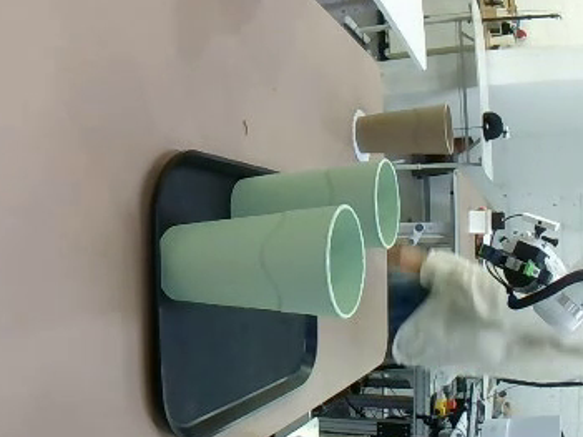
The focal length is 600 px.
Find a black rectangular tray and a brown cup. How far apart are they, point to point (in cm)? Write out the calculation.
Black rectangular tray: pixel (230, 359), depth ≈ 61.9 cm
Brown cup: pixel (422, 130), depth ≈ 95.8 cm
Gap across the image ≈ 42.0 cm
Depth gap = 95.8 − 61.9 = 33.9 cm
Distance = √(gap across the image² + depth gap²) = √(42.0² + 33.9²) = 54.0 cm
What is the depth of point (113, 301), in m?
0.447
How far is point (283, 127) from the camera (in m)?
0.734
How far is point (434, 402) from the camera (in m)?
2.123
